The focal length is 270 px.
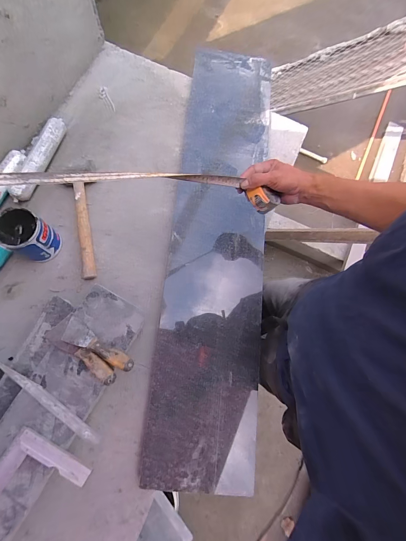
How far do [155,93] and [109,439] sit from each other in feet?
3.344

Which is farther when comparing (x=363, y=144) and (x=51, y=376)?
(x=363, y=144)

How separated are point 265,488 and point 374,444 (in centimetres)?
147.3

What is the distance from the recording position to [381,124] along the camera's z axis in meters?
2.027

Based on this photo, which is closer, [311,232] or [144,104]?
[144,104]

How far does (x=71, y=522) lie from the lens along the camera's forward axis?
601 millimetres

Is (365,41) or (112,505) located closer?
(112,505)

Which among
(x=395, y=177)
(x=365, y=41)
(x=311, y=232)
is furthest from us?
(x=395, y=177)

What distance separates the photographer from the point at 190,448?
2.051 feet

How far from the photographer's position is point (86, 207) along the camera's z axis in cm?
74.6

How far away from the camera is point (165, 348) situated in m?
0.671

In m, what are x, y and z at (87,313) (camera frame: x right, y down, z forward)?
(-0.267, 0.100, 0.622)

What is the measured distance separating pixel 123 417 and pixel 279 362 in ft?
1.292

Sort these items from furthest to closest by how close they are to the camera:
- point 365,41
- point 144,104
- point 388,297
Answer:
point 365,41 → point 144,104 → point 388,297

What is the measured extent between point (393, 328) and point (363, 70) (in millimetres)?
1653

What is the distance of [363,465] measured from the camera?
7.27 inches

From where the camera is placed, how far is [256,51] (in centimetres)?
220.3

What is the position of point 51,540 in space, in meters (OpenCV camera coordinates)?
(-0.332, 0.589, 0.588)

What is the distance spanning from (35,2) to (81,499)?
119.5 centimetres

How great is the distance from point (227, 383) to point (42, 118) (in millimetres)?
923

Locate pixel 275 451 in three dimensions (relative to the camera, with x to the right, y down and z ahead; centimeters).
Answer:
(36.7, 91.1, 135.3)

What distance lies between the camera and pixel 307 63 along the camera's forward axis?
1600mm

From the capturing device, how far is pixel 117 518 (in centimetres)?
61.0
